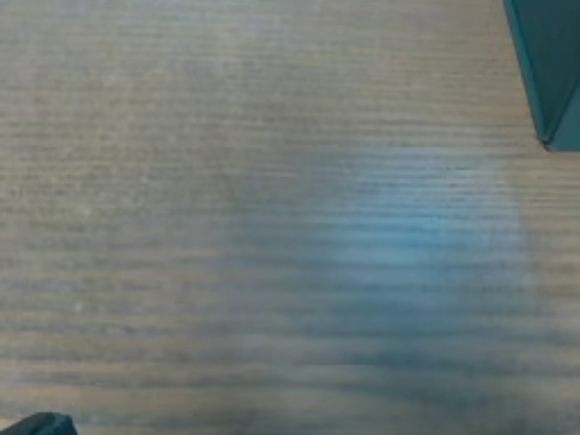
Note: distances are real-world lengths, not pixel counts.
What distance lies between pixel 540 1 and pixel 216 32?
11.5 centimetres

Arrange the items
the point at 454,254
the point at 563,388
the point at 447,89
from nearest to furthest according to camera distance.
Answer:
the point at 563,388
the point at 454,254
the point at 447,89

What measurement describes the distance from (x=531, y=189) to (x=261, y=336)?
0.100 meters

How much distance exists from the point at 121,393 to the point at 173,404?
14 millimetres

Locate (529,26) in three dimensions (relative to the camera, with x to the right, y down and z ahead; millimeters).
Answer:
(86, -69, 254)

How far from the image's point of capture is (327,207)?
232 millimetres

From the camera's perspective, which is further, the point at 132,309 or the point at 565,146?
the point at 565,146

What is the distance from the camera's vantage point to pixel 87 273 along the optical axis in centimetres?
22.2

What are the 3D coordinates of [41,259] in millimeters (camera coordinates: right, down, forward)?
(-69, 12, 224)

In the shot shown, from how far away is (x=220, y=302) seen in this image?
216 millimetres

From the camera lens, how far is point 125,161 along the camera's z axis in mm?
242

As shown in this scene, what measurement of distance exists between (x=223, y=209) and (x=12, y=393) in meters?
0.075

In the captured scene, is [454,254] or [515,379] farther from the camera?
[454,254]

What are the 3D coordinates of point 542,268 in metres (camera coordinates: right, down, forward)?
(0.078, 0.016, 0.220)

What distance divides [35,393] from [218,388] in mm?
46

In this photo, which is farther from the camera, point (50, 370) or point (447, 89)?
point (447, 89)

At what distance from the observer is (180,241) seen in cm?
22.6

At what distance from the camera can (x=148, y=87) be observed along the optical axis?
0.257 metres

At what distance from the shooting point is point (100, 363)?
0.208 m

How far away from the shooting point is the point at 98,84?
25.8cm

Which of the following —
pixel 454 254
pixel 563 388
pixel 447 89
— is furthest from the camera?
pixel 447 89

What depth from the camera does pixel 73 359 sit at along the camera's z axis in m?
0.208
